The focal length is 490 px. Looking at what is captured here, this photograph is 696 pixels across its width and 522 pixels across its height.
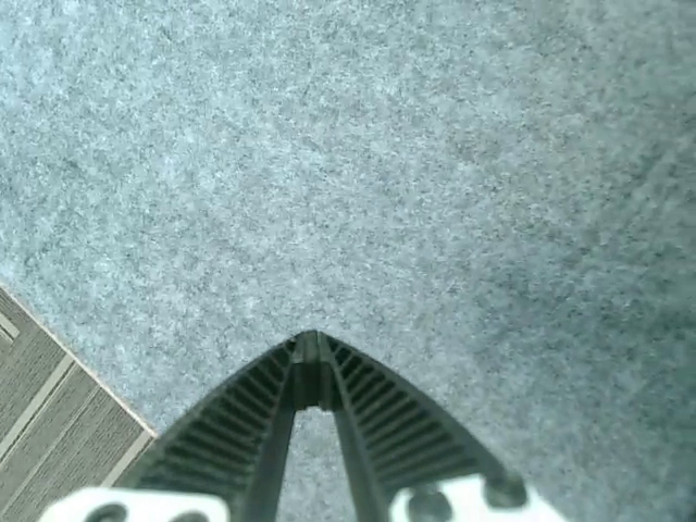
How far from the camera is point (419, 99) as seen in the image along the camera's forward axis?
21.7 cm

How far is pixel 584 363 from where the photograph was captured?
206 mm

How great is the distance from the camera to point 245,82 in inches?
9.18

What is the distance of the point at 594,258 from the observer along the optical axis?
205 mm

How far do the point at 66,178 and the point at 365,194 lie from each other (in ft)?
0.512

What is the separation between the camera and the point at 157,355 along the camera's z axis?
0.246m

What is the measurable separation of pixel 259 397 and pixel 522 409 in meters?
0.145

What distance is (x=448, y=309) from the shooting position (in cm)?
21.7

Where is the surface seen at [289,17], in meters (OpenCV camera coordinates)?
(-0.026, -0.113, 0.228)

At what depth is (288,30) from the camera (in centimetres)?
22.8

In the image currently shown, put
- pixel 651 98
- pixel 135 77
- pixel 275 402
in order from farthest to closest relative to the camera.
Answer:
pixel 135 77 > pixel 651 98 > pixel 275 402

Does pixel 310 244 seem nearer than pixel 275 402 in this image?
No

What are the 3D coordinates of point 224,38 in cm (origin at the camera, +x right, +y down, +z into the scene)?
(-5.8, -10.6, 23.4)

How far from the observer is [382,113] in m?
0.221

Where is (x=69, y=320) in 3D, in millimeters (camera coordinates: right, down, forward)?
(-144, 30, 256)

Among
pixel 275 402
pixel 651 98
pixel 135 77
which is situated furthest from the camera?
pixel 135 77

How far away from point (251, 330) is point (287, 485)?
7.6 cm

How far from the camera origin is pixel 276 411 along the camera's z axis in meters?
0.102

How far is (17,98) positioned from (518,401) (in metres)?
0.290

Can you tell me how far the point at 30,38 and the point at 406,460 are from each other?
11.31 inches

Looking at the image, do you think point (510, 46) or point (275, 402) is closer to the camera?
point (275, 402)

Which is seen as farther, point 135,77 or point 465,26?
point 135,77

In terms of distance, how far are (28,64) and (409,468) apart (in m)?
0.283
